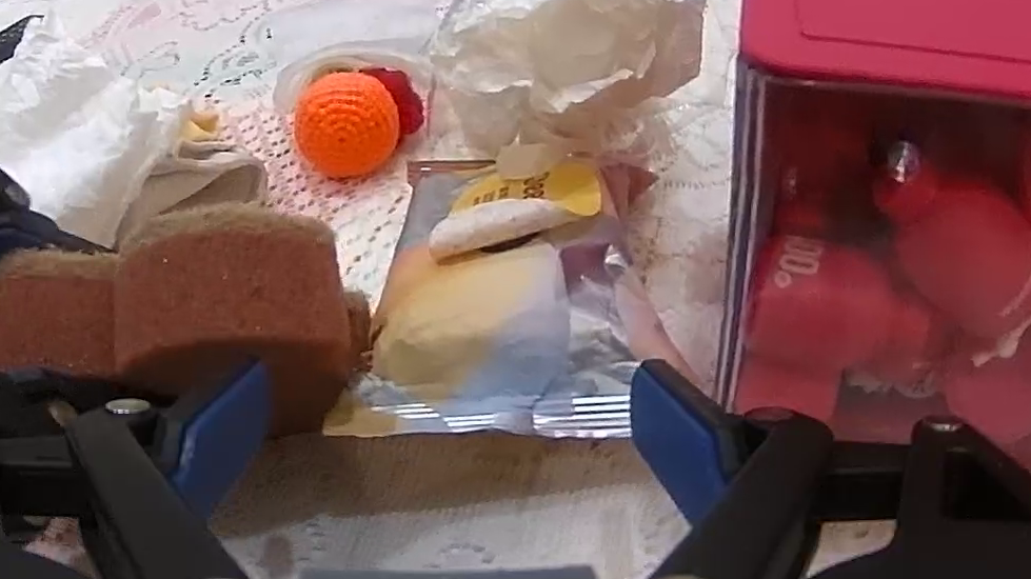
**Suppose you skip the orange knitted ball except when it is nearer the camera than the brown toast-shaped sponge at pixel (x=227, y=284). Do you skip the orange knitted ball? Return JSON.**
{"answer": "yes"}

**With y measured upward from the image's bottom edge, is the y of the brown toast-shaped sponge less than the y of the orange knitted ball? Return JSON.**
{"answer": "yes"}

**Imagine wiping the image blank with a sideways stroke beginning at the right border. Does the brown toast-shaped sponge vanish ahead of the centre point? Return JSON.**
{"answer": "no"}

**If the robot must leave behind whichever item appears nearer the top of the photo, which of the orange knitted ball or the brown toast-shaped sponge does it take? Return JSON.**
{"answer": "the brown toast-shaped sponge"}

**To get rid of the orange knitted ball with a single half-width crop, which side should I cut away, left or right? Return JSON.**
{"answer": "left"}

